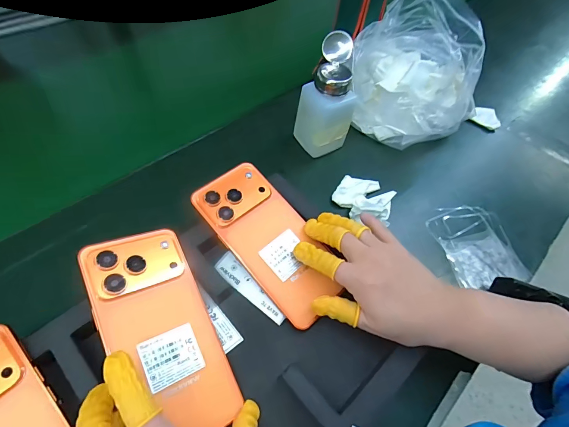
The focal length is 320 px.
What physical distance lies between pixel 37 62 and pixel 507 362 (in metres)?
1.552

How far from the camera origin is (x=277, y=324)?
0.930 feet

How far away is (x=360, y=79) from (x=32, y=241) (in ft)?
1.403

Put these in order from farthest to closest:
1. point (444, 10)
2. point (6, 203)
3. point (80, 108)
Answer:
point (80, 108), point (6, 203), point (444, 10)

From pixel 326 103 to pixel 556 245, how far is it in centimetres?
194.6

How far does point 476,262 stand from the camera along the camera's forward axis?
351mm

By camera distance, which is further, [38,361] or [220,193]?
[220,193]

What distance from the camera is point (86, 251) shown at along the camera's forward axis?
0.243 m

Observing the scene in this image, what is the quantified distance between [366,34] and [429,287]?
32.9 cm

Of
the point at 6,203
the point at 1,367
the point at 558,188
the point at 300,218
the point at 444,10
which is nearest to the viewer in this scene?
the point at 1,367

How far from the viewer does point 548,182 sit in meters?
0.421

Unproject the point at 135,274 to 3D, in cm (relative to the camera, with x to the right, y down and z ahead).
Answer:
(-11.8, 4.9, 25.1)

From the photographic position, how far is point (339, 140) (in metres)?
0.400

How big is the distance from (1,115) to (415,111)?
78.0 centimetres

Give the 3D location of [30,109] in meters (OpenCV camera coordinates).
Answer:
(-0.531, -0.217, 0.663)

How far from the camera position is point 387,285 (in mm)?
248

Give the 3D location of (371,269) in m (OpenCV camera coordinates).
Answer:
(0.070, 0.045, 0.255)

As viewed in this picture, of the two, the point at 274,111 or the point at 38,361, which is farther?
the point at 274,111

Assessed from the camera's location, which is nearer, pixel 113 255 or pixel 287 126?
pixel 113 255

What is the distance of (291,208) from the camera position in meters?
0.320

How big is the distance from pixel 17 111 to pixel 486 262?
871 millimetres

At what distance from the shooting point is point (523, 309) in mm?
253

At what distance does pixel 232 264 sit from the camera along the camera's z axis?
0.306 m
